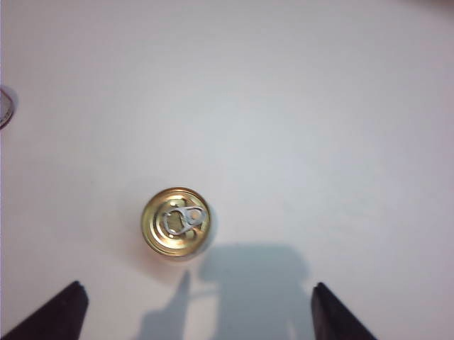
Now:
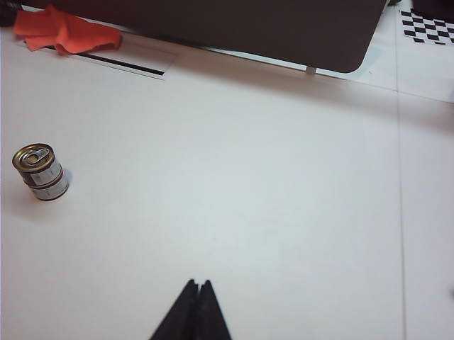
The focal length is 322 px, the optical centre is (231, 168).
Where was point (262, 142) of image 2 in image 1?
[337, 73]
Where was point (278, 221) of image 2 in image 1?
[347, 222]
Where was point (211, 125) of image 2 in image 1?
[255, 30]
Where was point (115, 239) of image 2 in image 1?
[77, 219]
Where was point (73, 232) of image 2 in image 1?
[13, 198]
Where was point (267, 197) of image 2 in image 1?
[332, 175]
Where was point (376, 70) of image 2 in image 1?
out of view
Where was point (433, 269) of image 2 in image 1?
out of view
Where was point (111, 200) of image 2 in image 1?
[79, 149]
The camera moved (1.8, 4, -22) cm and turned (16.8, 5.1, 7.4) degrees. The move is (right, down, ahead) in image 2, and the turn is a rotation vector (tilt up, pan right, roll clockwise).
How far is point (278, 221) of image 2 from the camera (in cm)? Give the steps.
Match in image 1: (347, 222)
Lens distortion: small
Corrected for the turn = (347, 222) rotated by (-16.8, -5.1, -7.4) degrees = (337, 308)
Disparity in y = 308 - 221 = 87 px
Pixels from centre = 308 - 168 = 140 px
Depth = (focal length · move down - pixels from centre · move ahead) / disparity = (322 · 4 - 140 · (-22)) / 87 = (1288 - (-3080)) / 87 = 4368 / 87 = 50.2 cm
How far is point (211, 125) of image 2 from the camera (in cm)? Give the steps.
Match in image 1: (255, 30)
Lens distortion: small
Corrected for the turn = (255, 30) rotated by (-16.8, -5.1, -7.4) degrees = (215, 132)
Disparity in y = 132 - 125 = 7 px, too small to triangulate
Estimated depth ≈ 63.5 cm
